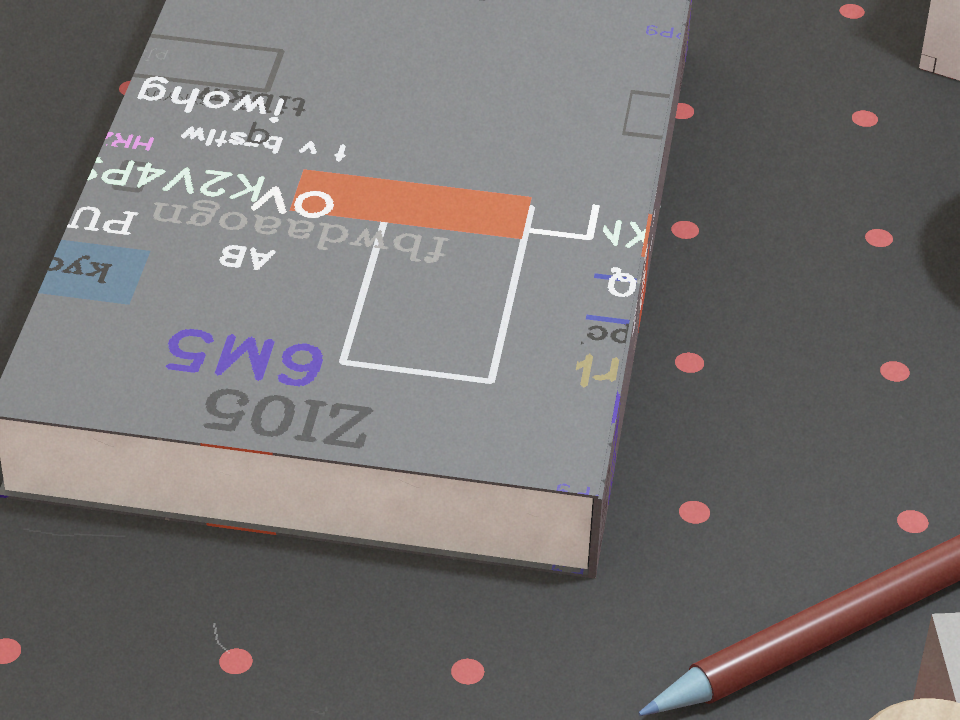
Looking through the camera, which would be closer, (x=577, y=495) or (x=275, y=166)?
(x=577, y=495)

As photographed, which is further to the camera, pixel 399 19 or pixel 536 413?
pixel 399 19

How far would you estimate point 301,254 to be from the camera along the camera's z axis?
695mm

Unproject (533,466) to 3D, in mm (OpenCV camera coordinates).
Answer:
(13, 27, 637)

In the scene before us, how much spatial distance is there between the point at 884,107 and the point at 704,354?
132 mm

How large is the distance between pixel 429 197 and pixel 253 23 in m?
0.098

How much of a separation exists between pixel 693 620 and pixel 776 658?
2.8cm

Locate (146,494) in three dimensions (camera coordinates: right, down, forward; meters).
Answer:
(-0.087, 0.035, 0.660)

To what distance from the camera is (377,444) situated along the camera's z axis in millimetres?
642

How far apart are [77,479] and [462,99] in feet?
0.560

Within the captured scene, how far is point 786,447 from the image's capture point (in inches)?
27.08

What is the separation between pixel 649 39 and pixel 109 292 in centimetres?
19.3

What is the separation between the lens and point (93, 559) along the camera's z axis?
652mm

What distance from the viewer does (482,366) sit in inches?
26.13

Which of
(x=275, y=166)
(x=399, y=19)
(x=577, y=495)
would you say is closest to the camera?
(x=577, y=495)

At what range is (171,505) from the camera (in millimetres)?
662

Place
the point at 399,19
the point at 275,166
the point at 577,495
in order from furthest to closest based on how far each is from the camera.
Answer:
the point at 399,19, the point at 275,166, the point at 577,495

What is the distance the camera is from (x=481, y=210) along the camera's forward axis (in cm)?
71.0

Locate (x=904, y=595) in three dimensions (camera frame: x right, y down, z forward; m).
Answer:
(0.107, 0.060, 0.639)

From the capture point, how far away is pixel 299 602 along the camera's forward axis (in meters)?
0.643

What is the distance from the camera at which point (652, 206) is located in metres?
0.715

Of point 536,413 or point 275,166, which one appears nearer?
point 536,413

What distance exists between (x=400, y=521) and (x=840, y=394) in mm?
135
